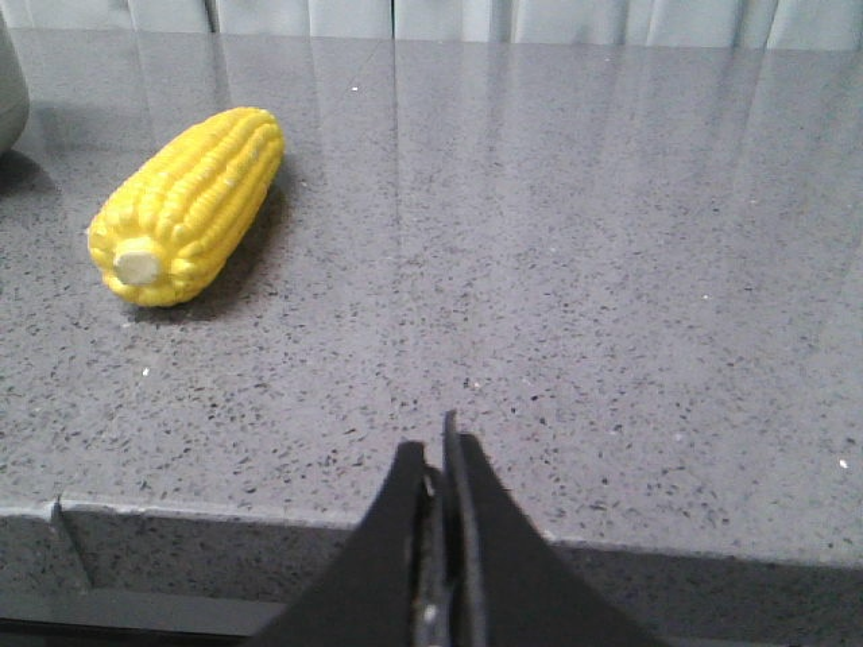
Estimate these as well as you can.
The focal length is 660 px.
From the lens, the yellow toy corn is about 244 millimetres away.
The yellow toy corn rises 47 millimetres from the work surface.
